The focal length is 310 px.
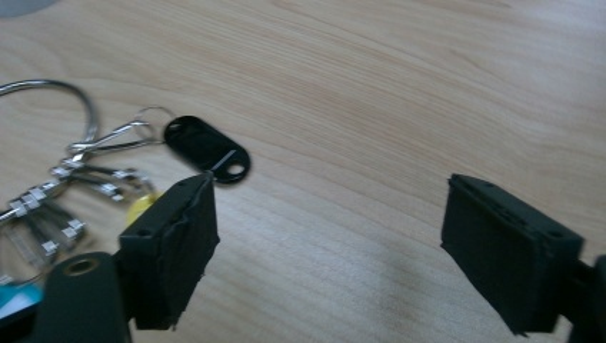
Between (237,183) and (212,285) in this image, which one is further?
(237,183)

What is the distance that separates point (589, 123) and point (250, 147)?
16.7cm

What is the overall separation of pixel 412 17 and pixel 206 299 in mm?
193

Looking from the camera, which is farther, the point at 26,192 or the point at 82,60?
the point at 82,60

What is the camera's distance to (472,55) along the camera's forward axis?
0.578ft

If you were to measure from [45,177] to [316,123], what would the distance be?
5.03 inches

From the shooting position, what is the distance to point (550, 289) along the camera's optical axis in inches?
2.43

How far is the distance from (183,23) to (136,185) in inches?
4.38

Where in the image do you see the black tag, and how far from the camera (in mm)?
[207, 149], 143 mm

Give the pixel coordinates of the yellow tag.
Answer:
(142,206)

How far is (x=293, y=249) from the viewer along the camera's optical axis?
0.408 feet

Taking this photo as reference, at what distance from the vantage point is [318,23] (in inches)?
7.49

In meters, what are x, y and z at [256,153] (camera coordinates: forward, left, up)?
(0.146, 0.022, 0.008)

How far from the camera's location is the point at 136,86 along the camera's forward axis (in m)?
0.167

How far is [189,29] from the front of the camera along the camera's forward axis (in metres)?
0.189

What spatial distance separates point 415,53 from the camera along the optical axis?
17.7 centimetres

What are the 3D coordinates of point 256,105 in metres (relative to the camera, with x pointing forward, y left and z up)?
(0.160, 0.024, 0.034)

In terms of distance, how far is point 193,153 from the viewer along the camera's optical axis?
14.1 centimetres
